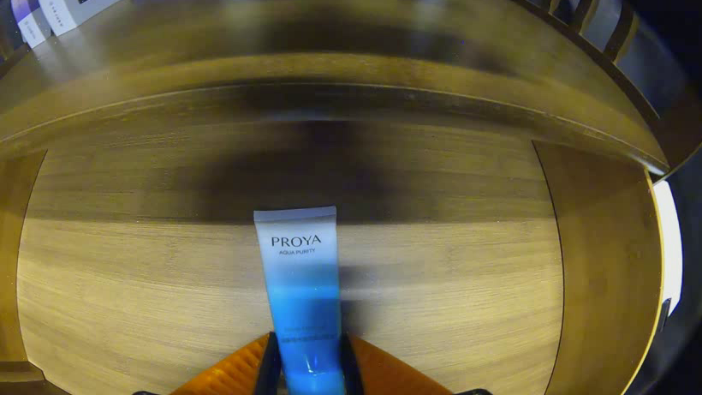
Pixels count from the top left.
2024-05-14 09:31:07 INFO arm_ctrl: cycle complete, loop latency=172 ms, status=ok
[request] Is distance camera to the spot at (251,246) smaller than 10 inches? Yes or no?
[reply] Yes.
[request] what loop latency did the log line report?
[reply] 172 ms
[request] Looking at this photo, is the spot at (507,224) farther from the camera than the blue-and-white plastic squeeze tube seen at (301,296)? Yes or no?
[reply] Yes.
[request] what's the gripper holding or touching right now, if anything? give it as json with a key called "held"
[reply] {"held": "blue-and-white proya squeeze tube"}
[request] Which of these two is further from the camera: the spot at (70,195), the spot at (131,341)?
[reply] The spot at (70,195).
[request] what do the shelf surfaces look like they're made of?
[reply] wood, or a wood-look finish
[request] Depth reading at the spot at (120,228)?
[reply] Roughly 5.7 inches.
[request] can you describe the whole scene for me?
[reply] it's a wide, curved-looking view of a wooden shelf or cabinet space, with a brown ledge running across the upper part. orange and black gripper fingers come in from the bottom around a cosmetic tube, and a bit of white and purple packaging shows in the top left corner.
